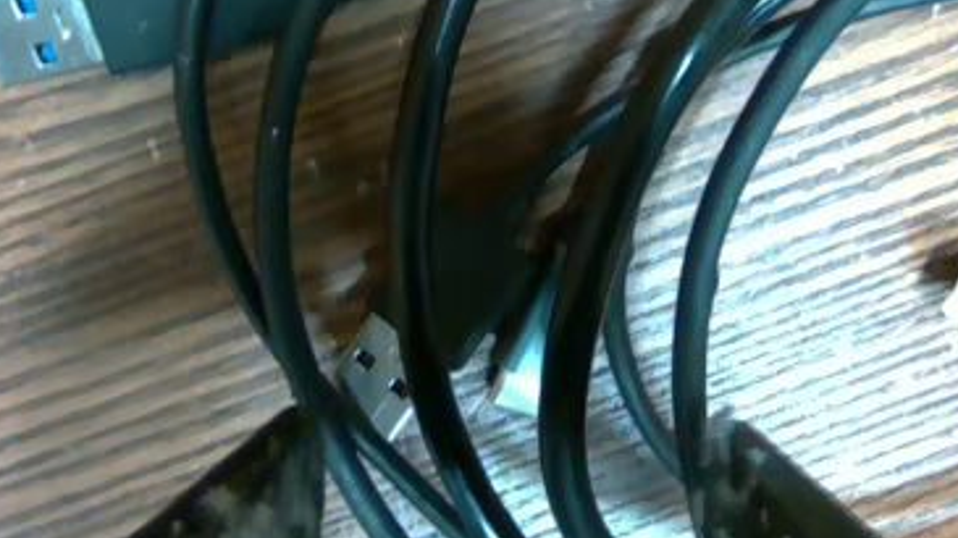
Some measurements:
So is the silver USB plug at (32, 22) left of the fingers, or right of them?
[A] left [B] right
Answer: [A]
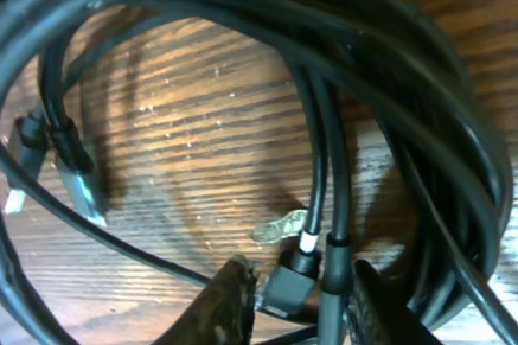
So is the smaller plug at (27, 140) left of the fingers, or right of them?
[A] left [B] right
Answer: [A]
